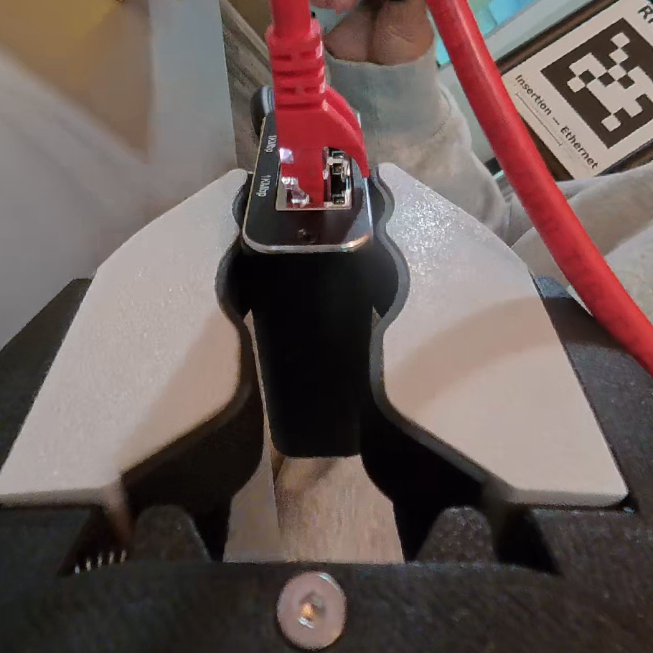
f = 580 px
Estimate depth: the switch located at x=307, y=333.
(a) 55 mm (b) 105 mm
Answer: b
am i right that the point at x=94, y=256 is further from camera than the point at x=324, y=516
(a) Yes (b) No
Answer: b
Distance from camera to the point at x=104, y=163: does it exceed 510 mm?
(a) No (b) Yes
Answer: a
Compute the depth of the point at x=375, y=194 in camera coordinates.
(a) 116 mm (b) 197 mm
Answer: a
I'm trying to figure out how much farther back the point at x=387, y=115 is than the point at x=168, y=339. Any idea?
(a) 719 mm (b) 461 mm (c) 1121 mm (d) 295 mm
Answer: d
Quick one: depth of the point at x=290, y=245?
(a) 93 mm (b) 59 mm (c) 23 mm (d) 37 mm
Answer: a
